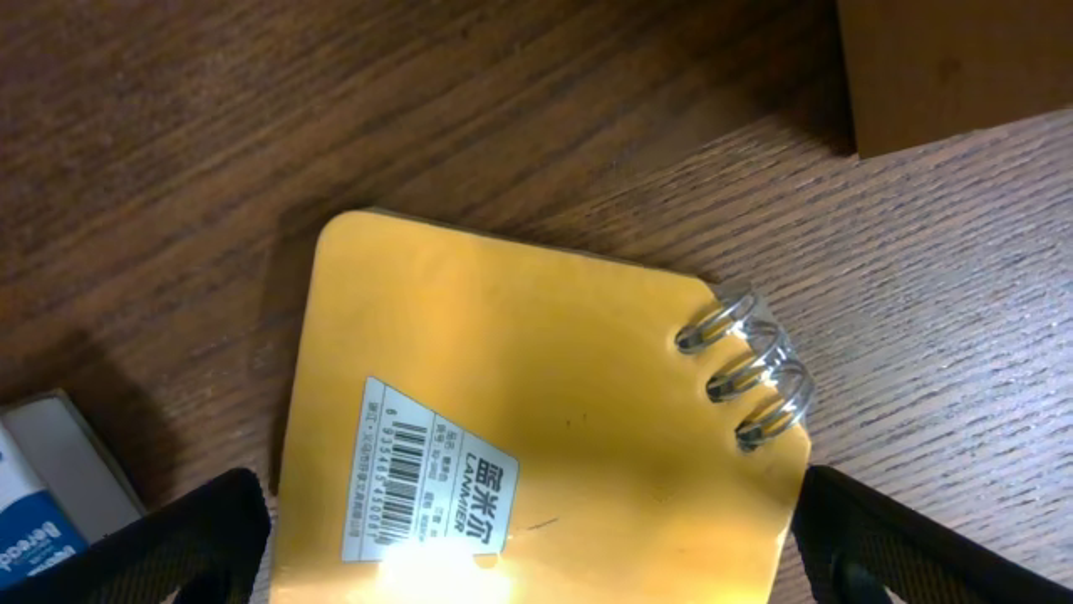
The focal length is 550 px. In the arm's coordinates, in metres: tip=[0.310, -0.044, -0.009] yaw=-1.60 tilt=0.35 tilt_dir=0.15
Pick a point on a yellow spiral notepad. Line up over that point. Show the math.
Yellow spiral notepad: pixel (554, 386)
Spot straight below the gripper: (533, 495)
Error right in the picture ~ 0.003 m
Error up in the picture ~ 0.022 m
Picture right, in the arm's axes = (cos(yaw), sin(yaw)) = (cos(-1.60), sin(-1.60)) = (-0.029, -1.000)
Picture up, in the arm's axes = (-sin(yaw), cos(yaw)) = (1.000, -0.029)
Move = error right * picture right + error up * picture up = 0.003 * (-0.029, -1.000) + 0.022 * (1.000, -0.029) = (0.022, -0.004) m
Target = tip + move = (0.310, -0.044) + (0.022, -0.004) = (0.332, -0.048) m
Distance to move = sqrt(0.022**2 + (-0.004)**2) = 0.022 m
Already lined up (within 0.02 m)? 0.022 >= 0.02, so no
